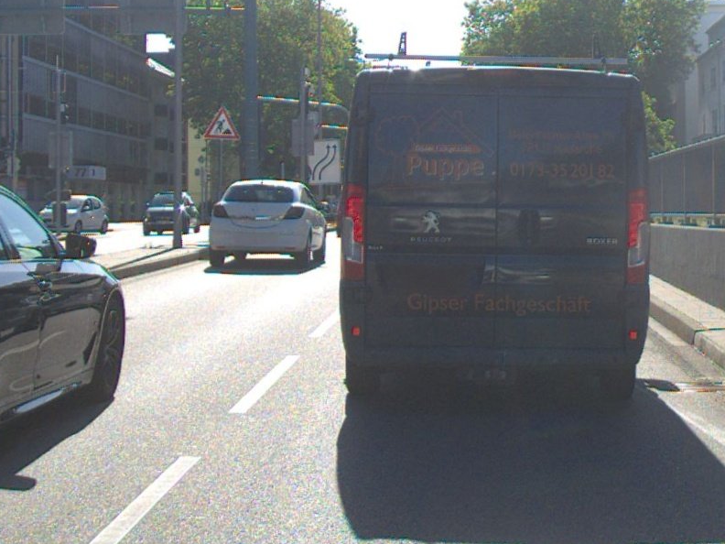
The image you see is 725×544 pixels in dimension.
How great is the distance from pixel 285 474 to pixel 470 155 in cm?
254

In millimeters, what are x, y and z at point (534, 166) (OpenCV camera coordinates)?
(1078, -631, 9274)

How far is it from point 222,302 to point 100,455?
32.4 feet

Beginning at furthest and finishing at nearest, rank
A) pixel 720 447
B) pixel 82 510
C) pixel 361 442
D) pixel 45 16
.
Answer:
pixel 45 16 → pixel 361 442 → pixel 720 447 → pixel 82 510

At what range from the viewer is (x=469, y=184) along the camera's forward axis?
30.5ft

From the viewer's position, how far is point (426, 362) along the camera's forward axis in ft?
30.2

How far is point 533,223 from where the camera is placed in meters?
9.30

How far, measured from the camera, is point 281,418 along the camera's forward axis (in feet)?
31.0

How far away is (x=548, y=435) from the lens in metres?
8.86

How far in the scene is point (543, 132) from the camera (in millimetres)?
9222

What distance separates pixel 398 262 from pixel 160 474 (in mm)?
2246

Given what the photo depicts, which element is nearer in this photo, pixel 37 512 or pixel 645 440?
pixel 37 512

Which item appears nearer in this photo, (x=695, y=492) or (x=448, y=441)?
(x=695, y=492)

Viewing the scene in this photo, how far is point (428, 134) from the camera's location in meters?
9.30

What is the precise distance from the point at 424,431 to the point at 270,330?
6.17m

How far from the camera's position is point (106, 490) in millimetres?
7406

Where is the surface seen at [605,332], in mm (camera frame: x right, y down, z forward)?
(1534, 371, 9281)

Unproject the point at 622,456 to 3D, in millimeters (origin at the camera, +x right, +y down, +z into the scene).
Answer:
(1437, 976, 8154)

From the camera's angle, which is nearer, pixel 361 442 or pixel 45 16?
pixel 361 442

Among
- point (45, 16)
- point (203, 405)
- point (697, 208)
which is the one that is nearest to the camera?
point (203, 405)

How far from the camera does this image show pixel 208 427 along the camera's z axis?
9.10 m

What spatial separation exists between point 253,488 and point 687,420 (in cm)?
321

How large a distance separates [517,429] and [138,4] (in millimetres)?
32303
